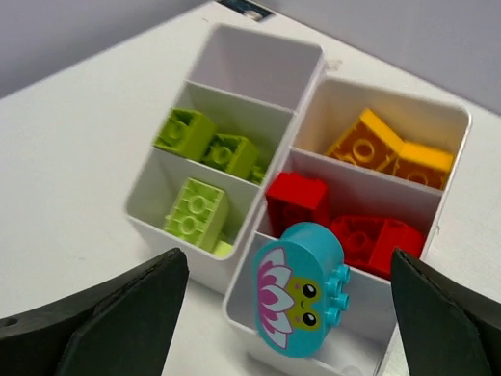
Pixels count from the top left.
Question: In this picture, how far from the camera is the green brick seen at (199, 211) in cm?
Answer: Depth: 27.3 centimeters.

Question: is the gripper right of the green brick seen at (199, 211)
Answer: Yes

